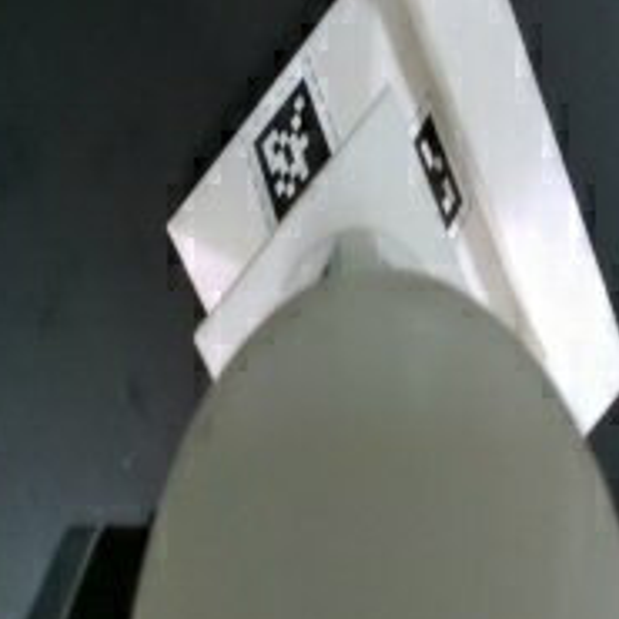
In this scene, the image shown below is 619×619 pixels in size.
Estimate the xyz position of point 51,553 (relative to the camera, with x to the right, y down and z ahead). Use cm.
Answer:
(-9.7, 5.2, 20.7)

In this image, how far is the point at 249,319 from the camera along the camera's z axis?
0.125 m

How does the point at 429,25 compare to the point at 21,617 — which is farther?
the point at 21,617

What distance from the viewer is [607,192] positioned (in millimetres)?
183

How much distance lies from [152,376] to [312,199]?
0.099 meters

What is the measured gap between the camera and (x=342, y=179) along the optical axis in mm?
119

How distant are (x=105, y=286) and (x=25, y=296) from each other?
28 mm

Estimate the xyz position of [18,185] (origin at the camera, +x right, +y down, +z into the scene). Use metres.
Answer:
(-0.099, -0.024, 0.185)

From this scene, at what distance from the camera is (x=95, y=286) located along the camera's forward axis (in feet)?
0.625

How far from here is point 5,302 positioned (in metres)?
0.192

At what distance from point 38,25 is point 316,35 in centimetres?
9.2

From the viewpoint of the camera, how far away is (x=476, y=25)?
145 millimetres

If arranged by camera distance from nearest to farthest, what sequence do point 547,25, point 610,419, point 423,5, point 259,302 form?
point 259,302, point 423,5, point 547,25, point 610,419

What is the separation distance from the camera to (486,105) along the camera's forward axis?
149 millimetres

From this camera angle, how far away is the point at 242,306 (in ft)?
0.409

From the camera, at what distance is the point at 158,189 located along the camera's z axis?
0.185m

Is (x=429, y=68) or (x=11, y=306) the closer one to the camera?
(x=429, y=68)

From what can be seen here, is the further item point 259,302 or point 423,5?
point 423,5

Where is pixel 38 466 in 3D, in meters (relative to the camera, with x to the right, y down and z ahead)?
(-0.100, 0.033, 0.202)

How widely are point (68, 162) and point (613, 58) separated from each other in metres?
0.187

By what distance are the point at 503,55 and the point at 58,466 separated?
0.173 meters

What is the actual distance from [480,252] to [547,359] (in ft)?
0.092

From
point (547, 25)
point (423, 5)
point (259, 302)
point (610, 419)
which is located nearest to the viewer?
point (259, 302)
